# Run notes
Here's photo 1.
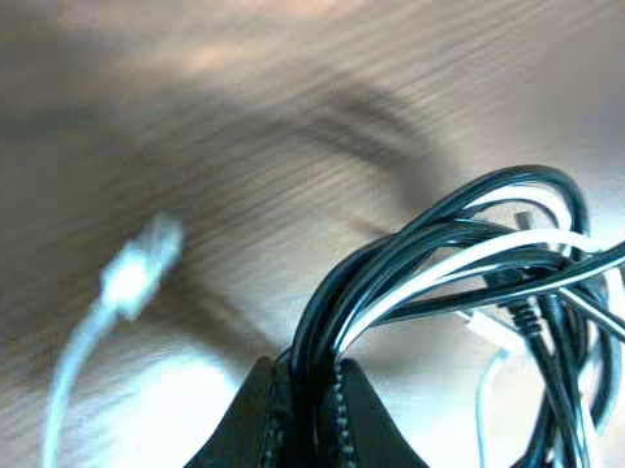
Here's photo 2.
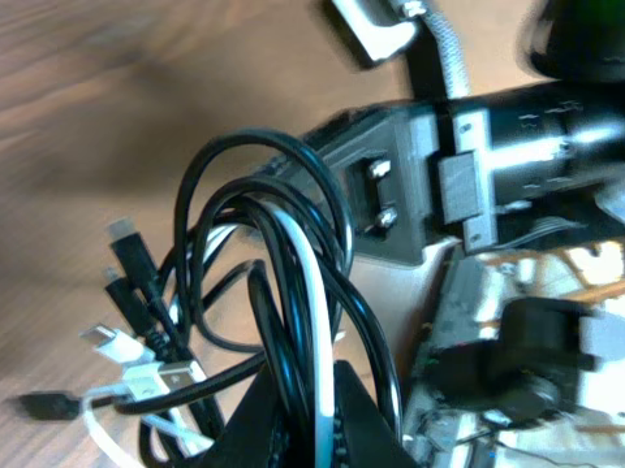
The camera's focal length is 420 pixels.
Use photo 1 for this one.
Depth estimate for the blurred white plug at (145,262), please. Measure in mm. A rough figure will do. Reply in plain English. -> Somewhere near 136 millimetres.
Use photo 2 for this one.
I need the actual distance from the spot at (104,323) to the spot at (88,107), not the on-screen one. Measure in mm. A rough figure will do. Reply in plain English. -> Looks like 179 millimetres.
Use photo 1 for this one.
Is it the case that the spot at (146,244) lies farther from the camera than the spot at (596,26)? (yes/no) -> no
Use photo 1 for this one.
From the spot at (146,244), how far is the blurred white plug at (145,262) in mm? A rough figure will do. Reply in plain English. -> It comes to 6 millimetres.
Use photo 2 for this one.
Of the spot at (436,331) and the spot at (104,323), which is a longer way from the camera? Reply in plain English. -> The spot at (436,331), by depth.
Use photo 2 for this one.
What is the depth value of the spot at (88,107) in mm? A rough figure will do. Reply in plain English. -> Around 344 millimetres.
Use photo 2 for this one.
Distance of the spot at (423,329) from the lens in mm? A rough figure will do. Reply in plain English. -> It's roughly 467 millimetres from the lens.
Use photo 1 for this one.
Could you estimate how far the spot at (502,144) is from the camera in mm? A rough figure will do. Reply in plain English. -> Close to 192 millimetres.
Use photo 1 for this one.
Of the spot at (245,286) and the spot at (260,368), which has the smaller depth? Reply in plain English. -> The spot at (260,368), I think.
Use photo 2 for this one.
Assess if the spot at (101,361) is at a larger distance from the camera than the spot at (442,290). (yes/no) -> no
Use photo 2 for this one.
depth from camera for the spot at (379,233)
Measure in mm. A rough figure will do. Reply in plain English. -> The spot at (379,233) sits about 168 millimetres away.
